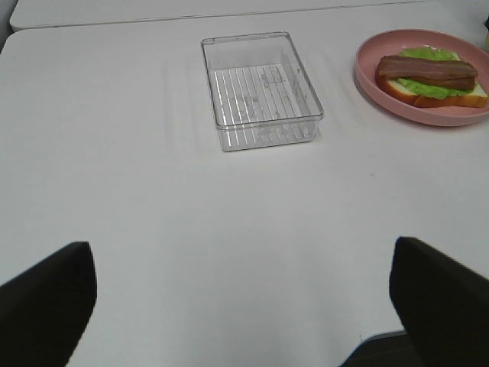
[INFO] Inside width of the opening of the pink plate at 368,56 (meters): 0.193 m
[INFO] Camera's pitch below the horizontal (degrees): 52 deg
